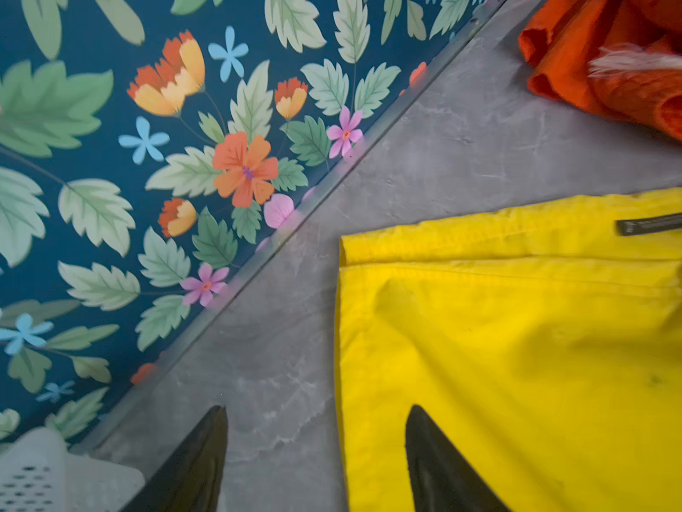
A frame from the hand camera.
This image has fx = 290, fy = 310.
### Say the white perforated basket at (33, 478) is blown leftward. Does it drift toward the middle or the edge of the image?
The edge.

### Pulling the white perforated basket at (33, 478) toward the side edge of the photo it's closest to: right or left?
Left.

